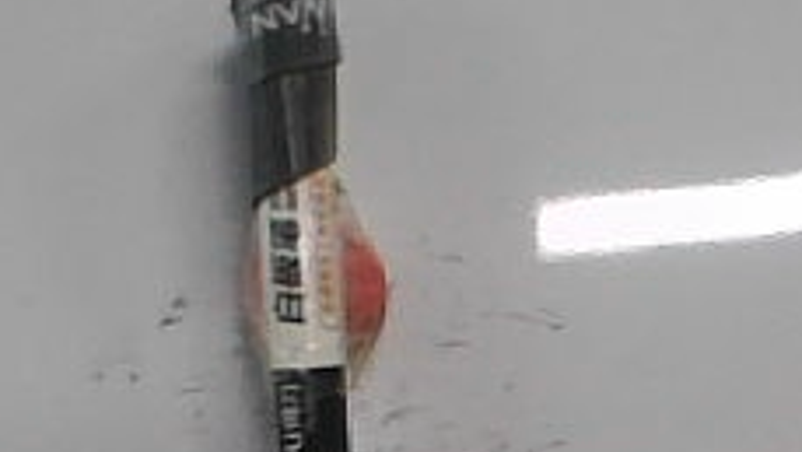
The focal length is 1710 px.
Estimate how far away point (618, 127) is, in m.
0.35
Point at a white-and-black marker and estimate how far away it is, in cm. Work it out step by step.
Pixel: (285, 12)
Opposite edges: (261, 297), (345, 289)
Size in pixels = √((345 - 261)² + (297 - 289)²) = 84 px
True size ≈ 1.6 cm
Distance from the camera = focal length × true size / size in pixels = 1710 × 1.6 / 84 = 32.6 cm
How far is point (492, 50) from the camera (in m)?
0.35
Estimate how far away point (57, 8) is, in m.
0.35
